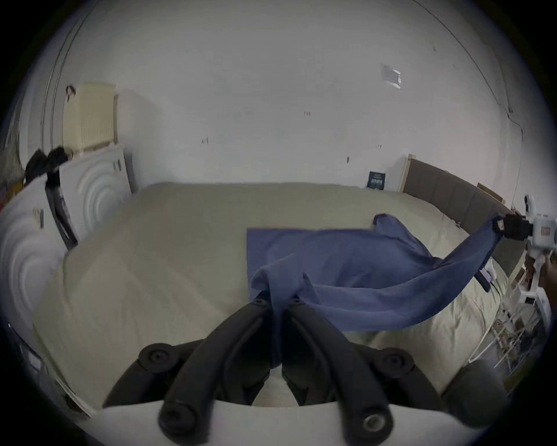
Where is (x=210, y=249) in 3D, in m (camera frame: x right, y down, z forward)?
(-0.182, 0.069, 0.414)

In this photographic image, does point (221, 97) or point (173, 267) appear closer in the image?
point (173, 267)

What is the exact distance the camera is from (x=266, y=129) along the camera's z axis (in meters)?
0.91

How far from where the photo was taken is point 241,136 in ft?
3.00

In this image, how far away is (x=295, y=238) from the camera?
18.62 inches

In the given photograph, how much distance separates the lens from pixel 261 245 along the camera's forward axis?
440 millimetres

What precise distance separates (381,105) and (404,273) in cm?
120.5

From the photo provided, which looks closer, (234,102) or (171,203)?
(171,203)

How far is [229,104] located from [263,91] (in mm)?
216

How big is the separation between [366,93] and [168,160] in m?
1.47

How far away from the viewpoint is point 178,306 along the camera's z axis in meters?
0.26

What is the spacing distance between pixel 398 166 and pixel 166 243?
1623mm

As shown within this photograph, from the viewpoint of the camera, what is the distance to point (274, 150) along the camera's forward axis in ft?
3.23

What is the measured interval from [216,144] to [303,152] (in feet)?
1.86

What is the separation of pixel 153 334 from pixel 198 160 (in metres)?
1.02

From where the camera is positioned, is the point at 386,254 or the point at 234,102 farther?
the point at 234,102

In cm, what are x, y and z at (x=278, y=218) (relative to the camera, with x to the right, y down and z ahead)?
(0.0, -1.7, 58.7)

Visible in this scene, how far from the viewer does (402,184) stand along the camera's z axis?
1.14 m

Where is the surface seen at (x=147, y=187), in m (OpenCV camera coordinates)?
(-0.874, -0.241, 0.851)

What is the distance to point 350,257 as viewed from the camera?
405 millimetres

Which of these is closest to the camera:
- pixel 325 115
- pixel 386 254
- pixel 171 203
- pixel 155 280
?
pixel 155 280

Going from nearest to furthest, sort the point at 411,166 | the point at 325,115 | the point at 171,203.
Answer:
the point at 171,203 → the point at 325,115 → the point at 411,166

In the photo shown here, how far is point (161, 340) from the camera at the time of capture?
0.19 meters
